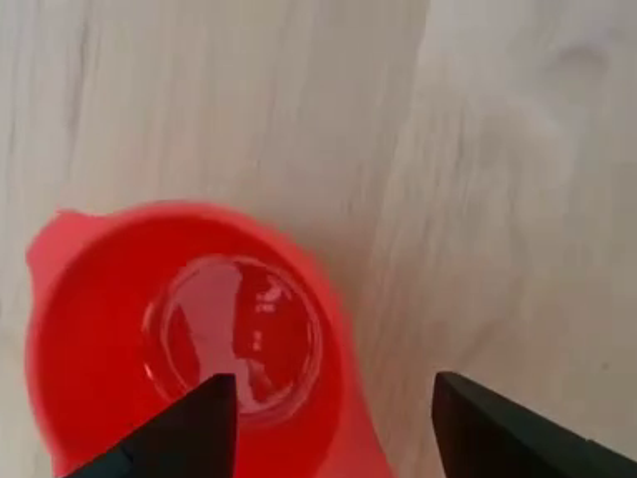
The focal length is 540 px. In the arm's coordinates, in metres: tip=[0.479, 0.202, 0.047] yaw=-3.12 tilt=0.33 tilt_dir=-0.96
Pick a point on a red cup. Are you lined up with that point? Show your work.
Red cup: at (180, 293)
Spot straight below the gripper: (360, 365)
Offset right in the image ≈ -0.049 m
Offset up in the image ≈ 0.019 m
Image right, in the arm's axes = (cos(yaw), sin(yaw)) = (cos(-3.12), sin(-3.12)) = (-1.000, -0.022)
Image up, in the arm's axes = (-sin(yaw), cos(yaw)) = (0.022, -1.000)
Move = offset right * image right + offset up * image up = -0.049 * (-1.000, -0.022) + 0.019 * (0.022, -1.000) = (0.049, -0.018) m
New position = tip + move = (0.479, 0.202) + (0.049, -0.018) = (0.528, 0.184) m
Length of the move = sqrt(0.049^2 + (-0.018)^2) = 0.052 m
Lined up (within 0.02 m)? 0.052 >= 0.02, so no
